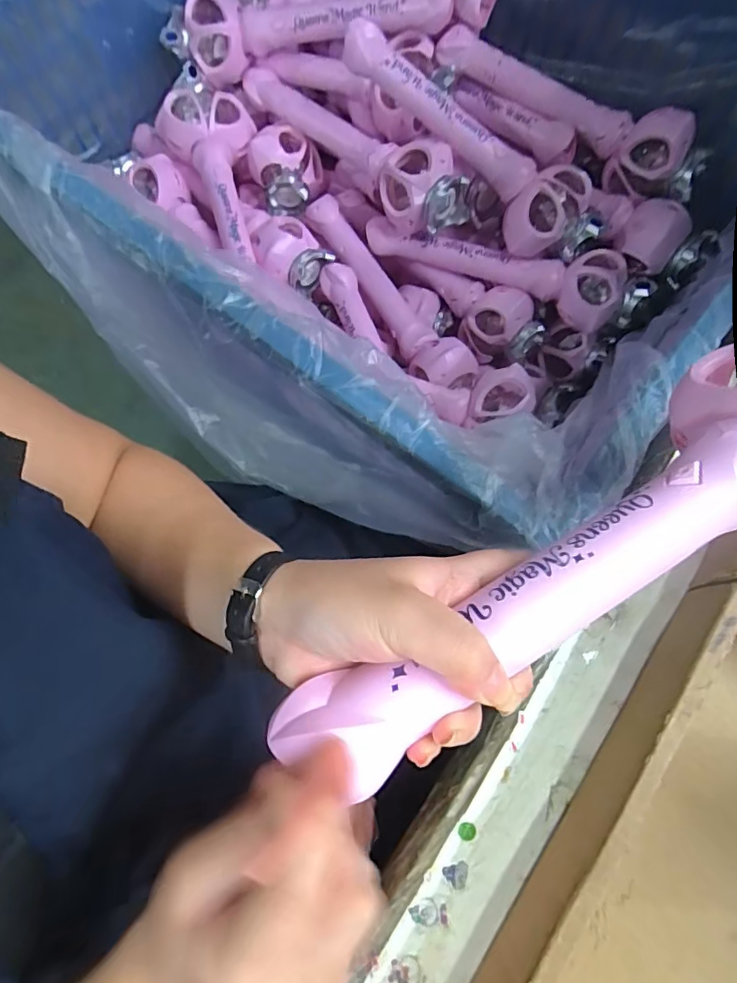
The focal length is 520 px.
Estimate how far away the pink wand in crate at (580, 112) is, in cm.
65.5
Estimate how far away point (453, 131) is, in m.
0.588
